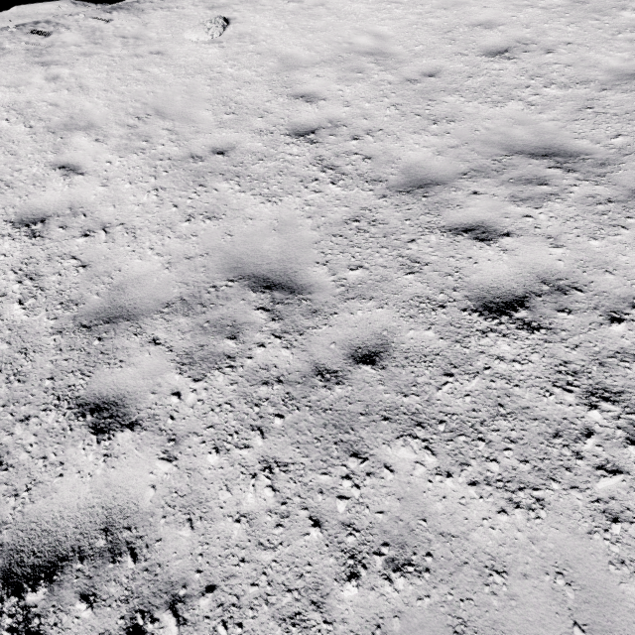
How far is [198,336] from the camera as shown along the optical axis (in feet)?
10.3

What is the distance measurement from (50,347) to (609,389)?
4.99 meters

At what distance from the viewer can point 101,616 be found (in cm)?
191

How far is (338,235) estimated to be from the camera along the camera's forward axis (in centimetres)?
390

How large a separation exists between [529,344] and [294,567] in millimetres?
2448

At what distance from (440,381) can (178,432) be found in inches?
84.9

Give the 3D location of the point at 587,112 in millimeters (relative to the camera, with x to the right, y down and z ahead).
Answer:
(4015, -3043, 4715)

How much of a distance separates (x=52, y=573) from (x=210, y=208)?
12.8 feet

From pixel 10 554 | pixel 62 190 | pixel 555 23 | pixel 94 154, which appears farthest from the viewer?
pixel 555 23

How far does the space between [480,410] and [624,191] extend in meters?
3.33

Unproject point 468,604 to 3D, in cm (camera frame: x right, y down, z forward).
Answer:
(84, 160, 177)

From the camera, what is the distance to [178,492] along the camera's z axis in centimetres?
227

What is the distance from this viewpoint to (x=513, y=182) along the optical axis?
4027 mm

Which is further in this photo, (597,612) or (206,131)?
(206,131)

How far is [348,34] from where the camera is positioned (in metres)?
6.90

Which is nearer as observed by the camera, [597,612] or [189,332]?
[597,612]

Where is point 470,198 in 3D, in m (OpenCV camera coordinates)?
(1.91, -1.47, 3.95)

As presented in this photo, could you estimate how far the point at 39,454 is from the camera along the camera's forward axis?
254cm

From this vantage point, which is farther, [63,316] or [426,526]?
[63,316]

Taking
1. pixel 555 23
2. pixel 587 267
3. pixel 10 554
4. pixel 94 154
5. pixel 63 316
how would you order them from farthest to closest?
1. pixel 555 23
2. pixel 94 154
3. pixel 63 316
4. pixel 587 267
5. pixel 10 554

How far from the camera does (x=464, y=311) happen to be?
2.98 meters

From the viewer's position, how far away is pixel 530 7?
6.55 meters

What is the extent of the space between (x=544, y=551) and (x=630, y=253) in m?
2.89
